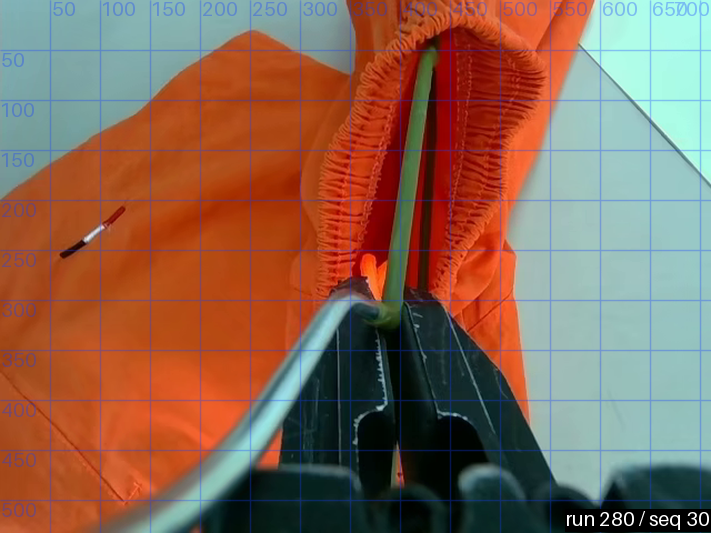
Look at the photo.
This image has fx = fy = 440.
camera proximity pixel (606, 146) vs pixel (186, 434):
pixel (186, 434)
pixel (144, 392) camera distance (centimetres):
21.0
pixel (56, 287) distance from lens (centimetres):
22.7
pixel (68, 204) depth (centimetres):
23.9
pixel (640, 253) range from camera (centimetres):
23.9
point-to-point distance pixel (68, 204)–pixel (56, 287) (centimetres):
4.6
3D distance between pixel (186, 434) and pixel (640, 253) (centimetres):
25.6
